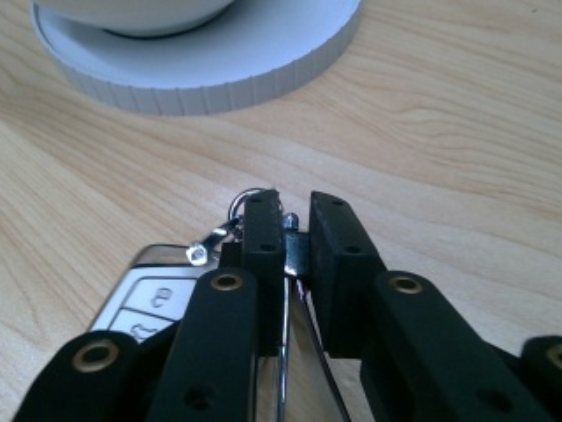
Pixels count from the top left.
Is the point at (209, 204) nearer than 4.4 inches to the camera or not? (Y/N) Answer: N
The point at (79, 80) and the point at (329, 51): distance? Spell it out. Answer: four inches
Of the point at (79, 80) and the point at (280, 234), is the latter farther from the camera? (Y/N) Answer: N
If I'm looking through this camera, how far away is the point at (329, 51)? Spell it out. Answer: seven inches
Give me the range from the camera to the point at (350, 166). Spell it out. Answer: six inches
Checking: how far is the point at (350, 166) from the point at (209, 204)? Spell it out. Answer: two inches
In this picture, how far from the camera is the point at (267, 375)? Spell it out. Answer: four inches
